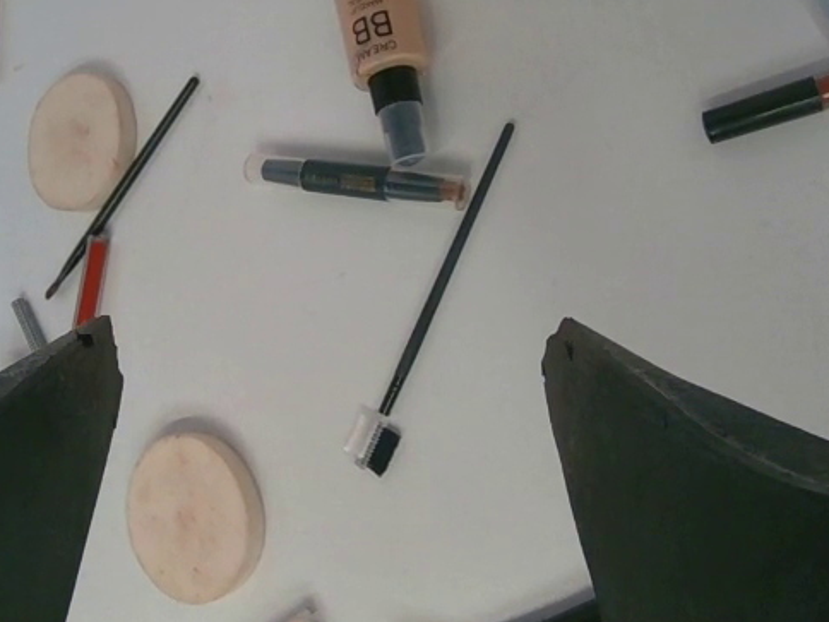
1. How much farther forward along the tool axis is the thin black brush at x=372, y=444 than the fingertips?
Along where the gripper points, the separation between its tips and the thin black brush at x=372, y=444 is 2.6 inches.
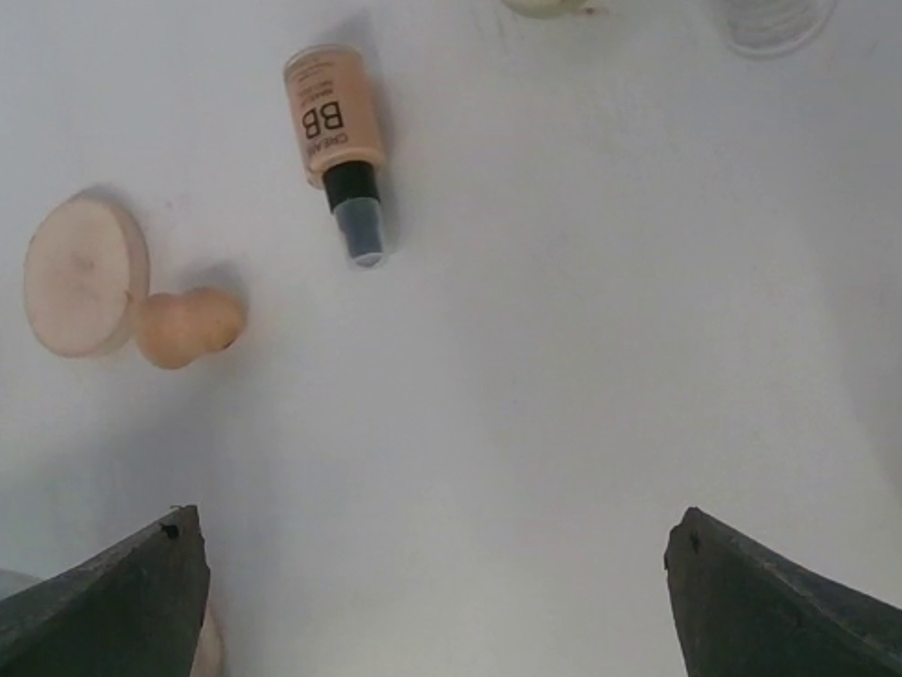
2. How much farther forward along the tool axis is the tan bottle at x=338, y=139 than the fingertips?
Along where the gripper points, the separation between its tips and the tan bottle at x=338, y=139 is 9.0 inches.
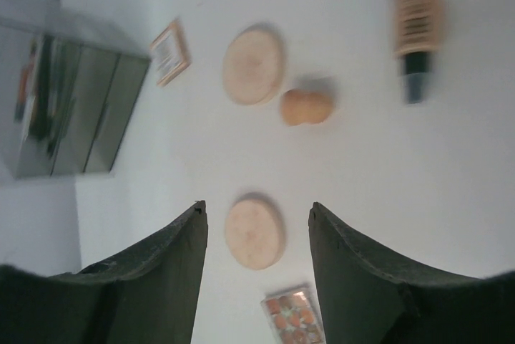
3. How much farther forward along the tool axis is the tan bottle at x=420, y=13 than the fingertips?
Along where the gripper points, the separation between its tips and the tan bottle at x=420, y=13 is 6.6 inches.
